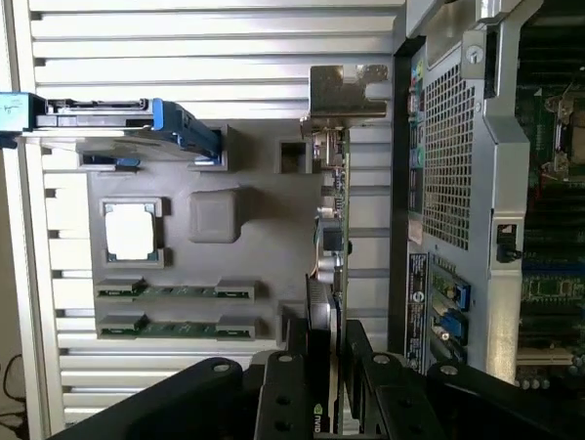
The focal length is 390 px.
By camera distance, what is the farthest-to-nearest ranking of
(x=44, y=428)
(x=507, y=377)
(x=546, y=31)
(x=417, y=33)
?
(x=44, y=428)
(x=546, y=31)
(x=417, y=33)
(x=507, y=377)

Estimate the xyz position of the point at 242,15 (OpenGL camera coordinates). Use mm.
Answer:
(-45, 184, -346)

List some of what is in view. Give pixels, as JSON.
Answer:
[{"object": "thin card", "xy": [332, 232]}]

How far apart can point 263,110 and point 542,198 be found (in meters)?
0.261

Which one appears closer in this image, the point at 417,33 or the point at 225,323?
the point at 417,33

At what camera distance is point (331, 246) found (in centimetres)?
14.8

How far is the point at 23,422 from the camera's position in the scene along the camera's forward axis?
129.8cm

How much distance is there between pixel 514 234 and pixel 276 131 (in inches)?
8.72

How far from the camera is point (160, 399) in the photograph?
0.087 metres

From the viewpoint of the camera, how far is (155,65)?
1.159ft

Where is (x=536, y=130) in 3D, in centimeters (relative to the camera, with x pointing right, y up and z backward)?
(21.1, 7.7, -32.9)

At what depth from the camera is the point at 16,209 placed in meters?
0.368

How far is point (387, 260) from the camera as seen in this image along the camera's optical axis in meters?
0.364

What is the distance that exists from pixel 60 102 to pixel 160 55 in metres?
0.173

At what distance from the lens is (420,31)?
0.276 meters

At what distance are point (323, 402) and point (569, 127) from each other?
1.079 feet

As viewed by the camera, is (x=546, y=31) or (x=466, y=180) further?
(x=546, y=31)

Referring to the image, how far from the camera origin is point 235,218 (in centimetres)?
22.0
